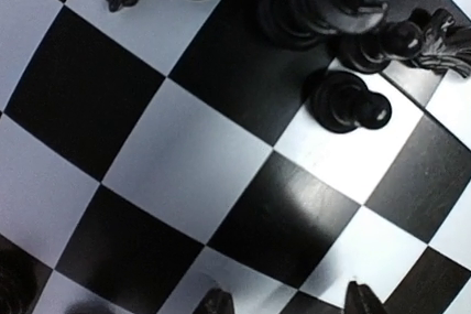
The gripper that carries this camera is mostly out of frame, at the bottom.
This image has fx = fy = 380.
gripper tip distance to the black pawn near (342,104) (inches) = 2.2
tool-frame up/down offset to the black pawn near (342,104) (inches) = up 2.0
